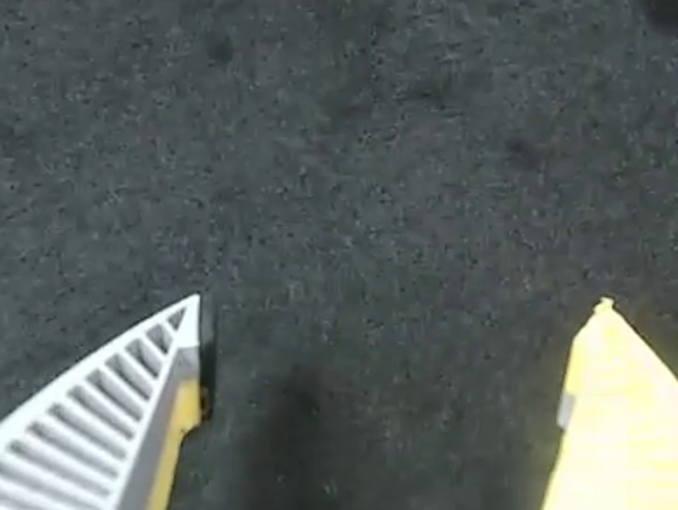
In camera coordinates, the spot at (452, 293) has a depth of 171 mm.
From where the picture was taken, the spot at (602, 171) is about 179 mm away.
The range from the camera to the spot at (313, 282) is 168 mm.
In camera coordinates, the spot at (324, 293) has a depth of 168 mm.
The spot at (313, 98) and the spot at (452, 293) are 52 mm apart.
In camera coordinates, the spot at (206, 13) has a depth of 178 mm.
